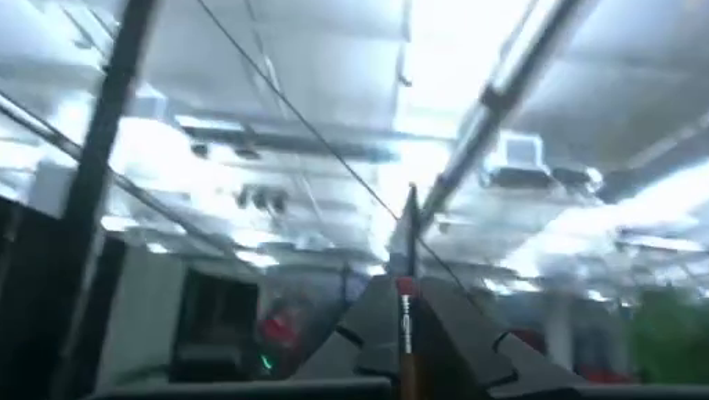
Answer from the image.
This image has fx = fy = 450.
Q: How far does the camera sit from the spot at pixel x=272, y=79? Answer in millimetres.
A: 3124 mm.
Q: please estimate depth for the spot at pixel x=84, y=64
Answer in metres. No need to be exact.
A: 2.78 m.
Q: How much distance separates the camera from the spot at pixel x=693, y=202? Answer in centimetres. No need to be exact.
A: 299 cm.
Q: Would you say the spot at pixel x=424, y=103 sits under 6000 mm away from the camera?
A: Yes.
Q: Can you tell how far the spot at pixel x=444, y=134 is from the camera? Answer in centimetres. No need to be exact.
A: 318 cm.
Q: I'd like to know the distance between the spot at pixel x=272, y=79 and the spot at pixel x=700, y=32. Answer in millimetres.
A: 2443 mm.
